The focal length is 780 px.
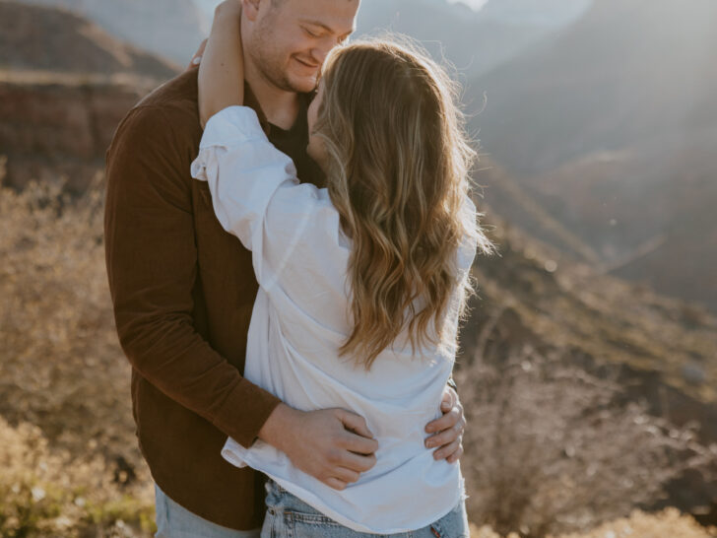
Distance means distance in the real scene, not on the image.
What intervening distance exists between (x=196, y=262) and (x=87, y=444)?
19.0ft

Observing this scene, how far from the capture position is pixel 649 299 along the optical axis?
3570 cm

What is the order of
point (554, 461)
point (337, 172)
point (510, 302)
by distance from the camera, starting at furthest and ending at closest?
point (510, 302) → point (554, 461) → point (337, 172)

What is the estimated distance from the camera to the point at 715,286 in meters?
43.8

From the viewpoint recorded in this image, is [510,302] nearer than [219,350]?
No

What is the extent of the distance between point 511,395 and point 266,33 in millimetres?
7921

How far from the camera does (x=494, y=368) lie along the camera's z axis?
1032 centimetres

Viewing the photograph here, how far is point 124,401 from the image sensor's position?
8.05 metres

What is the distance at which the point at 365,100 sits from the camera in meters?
1.63

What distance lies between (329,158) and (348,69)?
0.67ft

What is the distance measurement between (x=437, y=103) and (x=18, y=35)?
3876cm

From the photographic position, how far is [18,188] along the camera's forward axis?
1819 cm

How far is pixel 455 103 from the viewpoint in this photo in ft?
6.43

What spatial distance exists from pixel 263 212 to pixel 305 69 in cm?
62

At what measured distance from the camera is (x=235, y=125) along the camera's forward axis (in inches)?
65.7

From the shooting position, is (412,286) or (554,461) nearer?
(412,286)

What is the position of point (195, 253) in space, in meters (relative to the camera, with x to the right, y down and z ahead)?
(-0.37, -0.03, 1.75)

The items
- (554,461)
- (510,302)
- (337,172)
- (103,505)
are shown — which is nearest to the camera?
(337,172)

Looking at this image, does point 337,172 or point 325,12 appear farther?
point 325,12

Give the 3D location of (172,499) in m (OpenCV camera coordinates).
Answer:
(-0.44, 0.54, 1.83)

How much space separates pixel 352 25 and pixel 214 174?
0.64 m

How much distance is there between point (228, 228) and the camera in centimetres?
164

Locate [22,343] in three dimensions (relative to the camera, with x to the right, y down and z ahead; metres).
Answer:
(-3.11, 0.69, 7.04)
